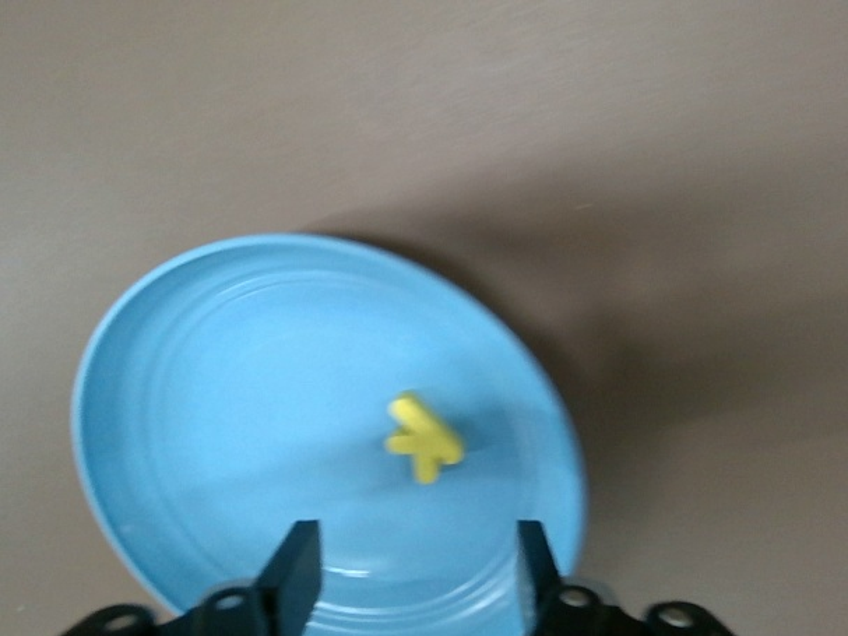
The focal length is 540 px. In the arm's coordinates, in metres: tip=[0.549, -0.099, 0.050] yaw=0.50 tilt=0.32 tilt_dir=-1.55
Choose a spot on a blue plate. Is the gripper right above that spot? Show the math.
Blue plate: at (240, 378)
Going straight down, the gripper lands at: (441, 463)
Error right in the image ≈ -0.080 m
Error up in the image ≈ 0.029 m
Image right, in the arm's axes = (cos(yaw), sin(yaw)) = (cos(0.50), sin(0.50)) = (0.878, 0.479)
Image up, in the arm's axes = (-sin(yaw), cos(yaw)) = (-0.479, 0.878)
Move = error right × image right + error up × image up = -0.080 × (0.878, 0.479) + 0.029 × (-0.479, 0.878) = (-0.084, -0.013) m
Goal = tip + move = (0.549, -0.099) + (-0.084, -0.013) = (0.465, -0.112) m
Distance to move = √((-0.084)² + (-0.013)²) = 0.085 m
Lined up (within 0.02 m)? 0.085 ≥ 0.02, so no
